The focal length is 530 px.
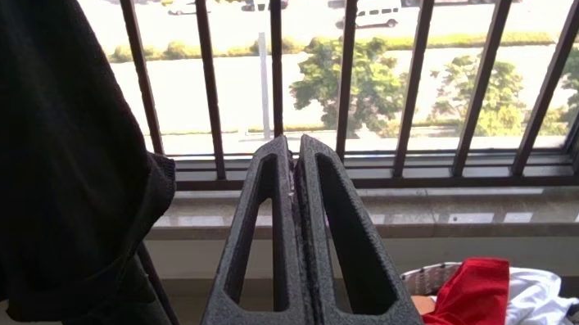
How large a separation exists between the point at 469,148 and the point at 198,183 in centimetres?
57.2

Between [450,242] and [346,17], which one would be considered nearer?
[346,17]

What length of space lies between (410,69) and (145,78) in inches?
19.43

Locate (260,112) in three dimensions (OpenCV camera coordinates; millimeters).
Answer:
(-63, -104, 1103)

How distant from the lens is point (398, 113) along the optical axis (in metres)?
1.113

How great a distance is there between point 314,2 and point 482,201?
0.572 m

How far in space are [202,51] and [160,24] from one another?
0.091 meters

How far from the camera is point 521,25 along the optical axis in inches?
38.73

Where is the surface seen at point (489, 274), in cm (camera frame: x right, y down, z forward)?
(33.3, 18.8, 91.6)

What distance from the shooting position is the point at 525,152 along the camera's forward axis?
1.133 meters

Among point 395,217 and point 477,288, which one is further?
point 395,217

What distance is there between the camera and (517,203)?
3.843 ft

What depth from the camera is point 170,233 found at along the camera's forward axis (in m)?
1.140

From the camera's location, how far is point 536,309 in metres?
0.893

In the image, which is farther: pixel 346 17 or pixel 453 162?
pixel 453 162

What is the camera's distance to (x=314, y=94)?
1073mm

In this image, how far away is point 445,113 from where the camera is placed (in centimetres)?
112.0

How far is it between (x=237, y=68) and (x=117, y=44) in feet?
0.756

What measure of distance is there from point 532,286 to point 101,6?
0.887 meters

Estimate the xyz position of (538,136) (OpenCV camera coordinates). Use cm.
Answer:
(53.6, -5.7, 119.9)

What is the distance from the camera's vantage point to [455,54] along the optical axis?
1.017m
